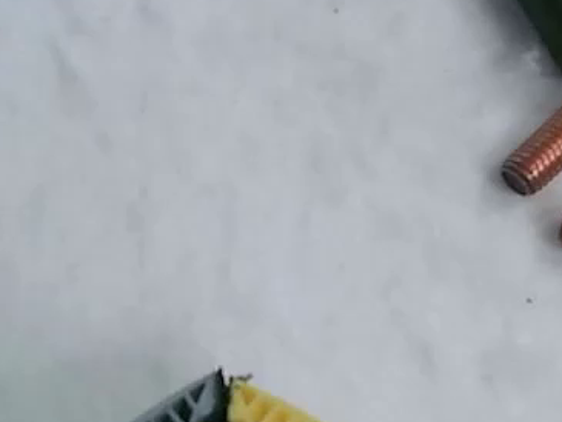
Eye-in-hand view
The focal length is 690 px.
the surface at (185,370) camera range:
16.0cm
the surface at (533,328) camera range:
15.3cm
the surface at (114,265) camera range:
16.8cm
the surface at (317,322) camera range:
15.8cm
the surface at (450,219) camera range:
16.1cm
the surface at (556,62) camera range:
16.4cm
